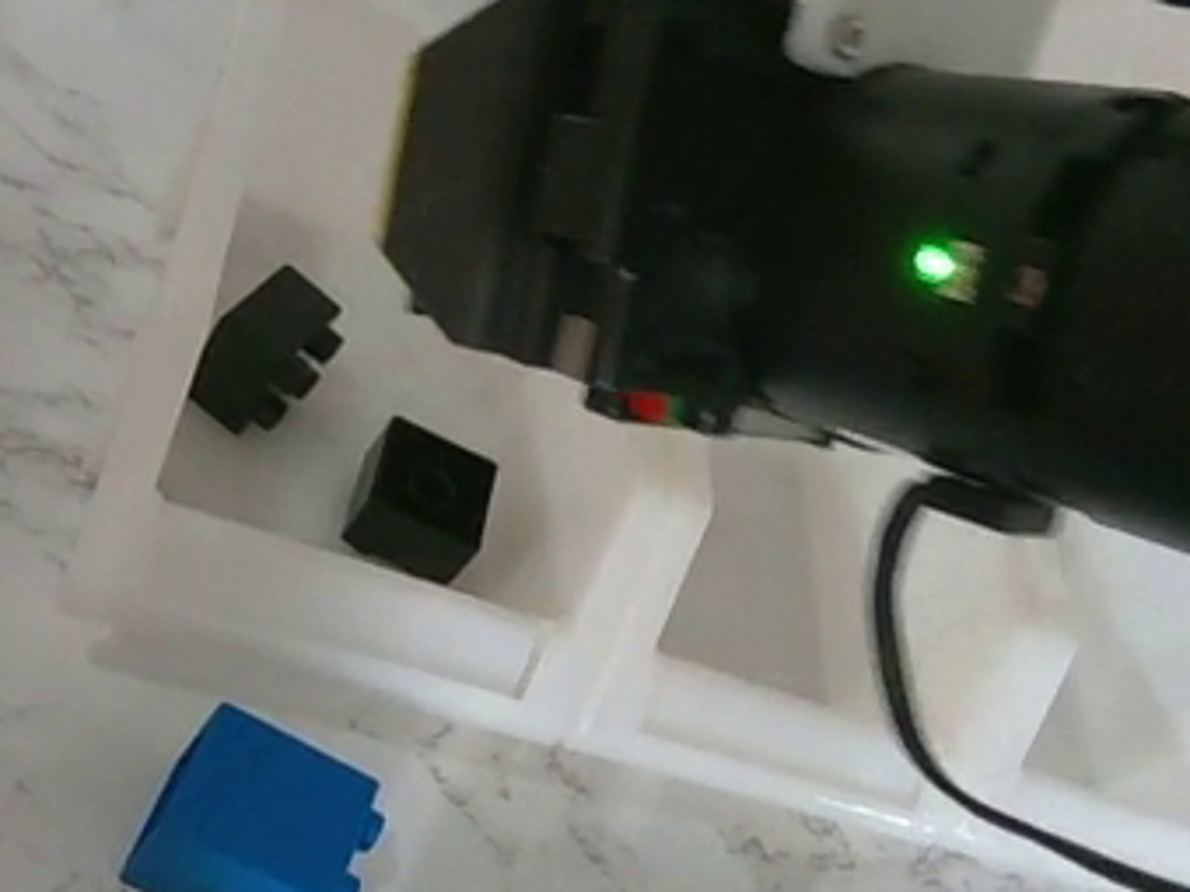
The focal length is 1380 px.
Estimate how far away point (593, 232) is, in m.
0.193
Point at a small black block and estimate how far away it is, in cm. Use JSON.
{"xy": [418, 519], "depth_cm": 34.6}
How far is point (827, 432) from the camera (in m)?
0.230
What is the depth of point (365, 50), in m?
0.368
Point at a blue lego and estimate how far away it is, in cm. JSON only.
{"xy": [253, 834], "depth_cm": 27.3}
